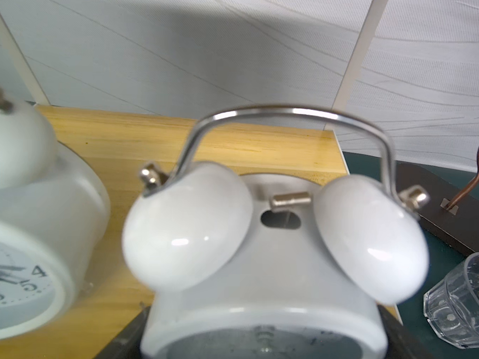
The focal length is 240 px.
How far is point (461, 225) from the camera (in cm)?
39.5
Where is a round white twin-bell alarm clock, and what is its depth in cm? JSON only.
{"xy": [271, 258], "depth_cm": 6.6}
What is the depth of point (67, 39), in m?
0.388
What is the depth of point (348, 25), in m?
0.354
